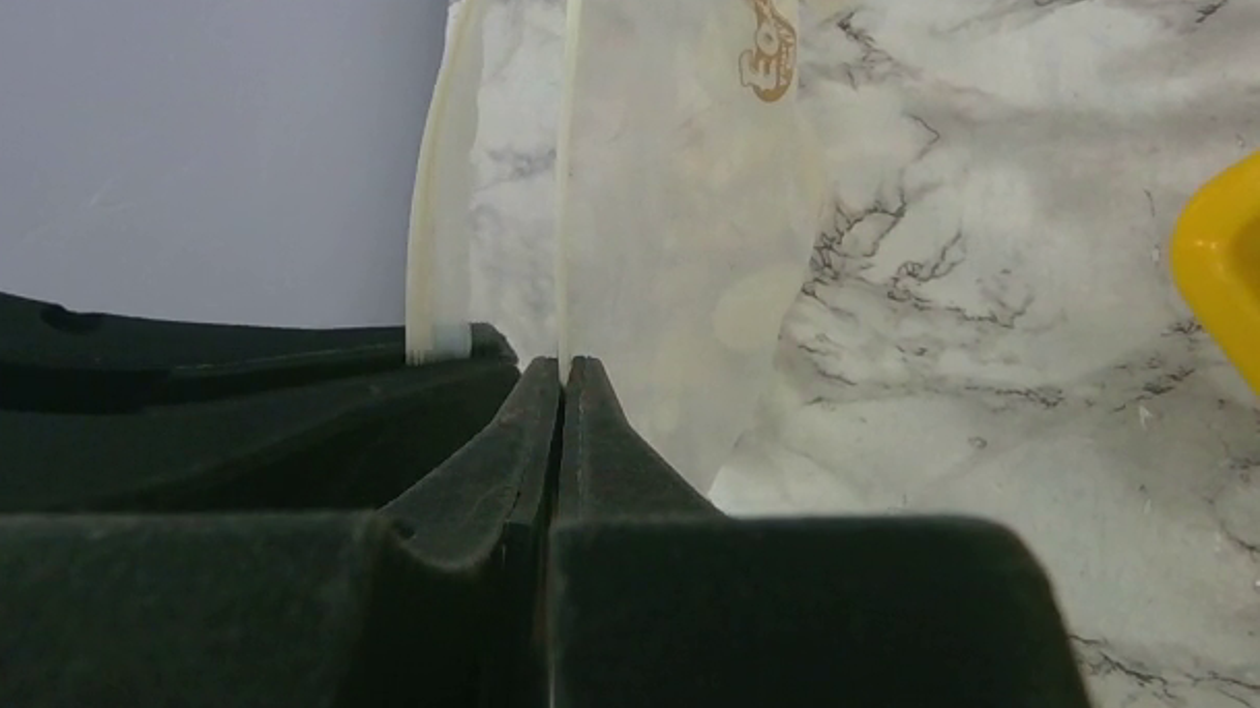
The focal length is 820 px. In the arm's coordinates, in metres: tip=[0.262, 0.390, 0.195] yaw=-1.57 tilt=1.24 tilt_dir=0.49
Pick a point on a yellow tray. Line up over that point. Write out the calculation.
Yellow tray: pixel (1215, 241)
Spot straight below the gripper: (570, 378)
Offset right in the picture ≈ 0.068 m
Offset up in the picture ≈ 0.027 m
Picture right, in the arm's axes = (cos(yaw), sin(yaw)) = (cos(-1.57), sin(-1.57)) = (0.001, -1.000)
Picture up, in the arm's axes = (-sin(yaw), cos(yaw)) = (1.000, 0.001)
Move = offset right · picture right + offset up · picture up = 0.068 · (0.001, -1.000) + 0.027 · (1.000, 0.001) = (0.027, -0.068) m
New position = tip + move = (0.262, 0.390) + (0.027, -0.068) = (0.289, 0.322) m
Distance to move = √(0.027² + (-0.068)²) = 0.073 m
Lined up before moving (within 0.02 m)? 0.073 ≥ 0.02, so no
